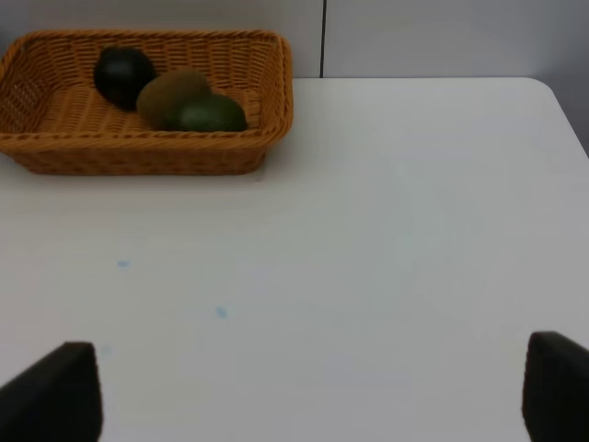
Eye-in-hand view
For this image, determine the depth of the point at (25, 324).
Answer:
The camera is 17.2in from the point at (25, 324).
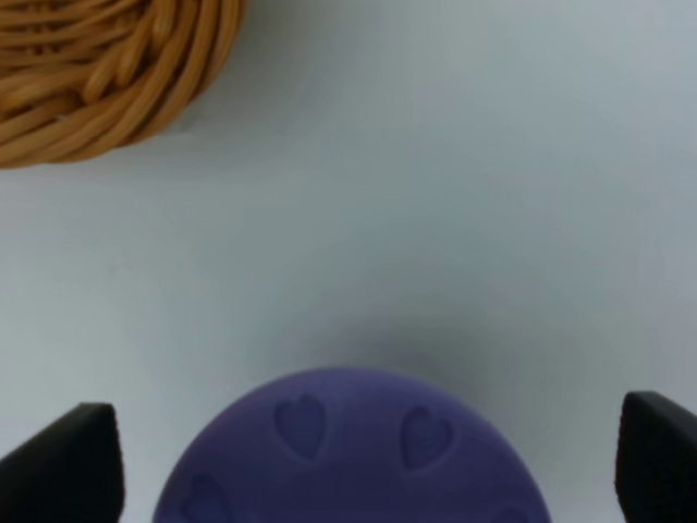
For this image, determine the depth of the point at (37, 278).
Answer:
The camera is 7.5in from the point at (37, 278).
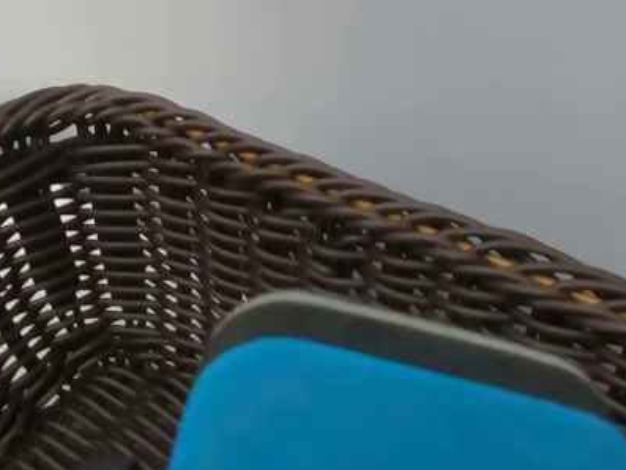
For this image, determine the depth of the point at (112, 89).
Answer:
The camera is 11.4in from the point at (112, 89).
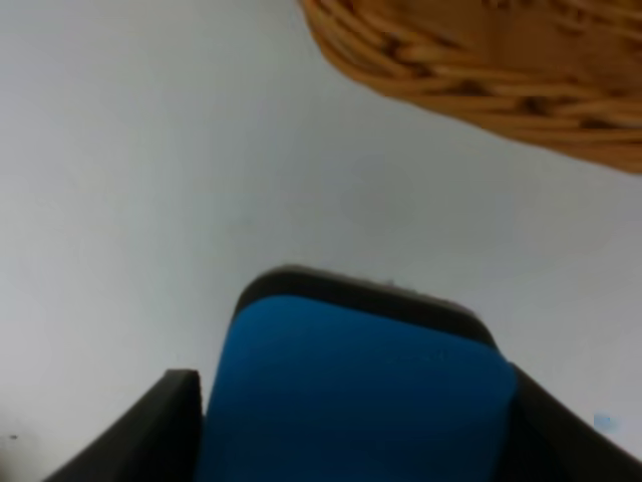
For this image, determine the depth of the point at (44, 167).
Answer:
The camera is 7.4in from the point at (44, 167).
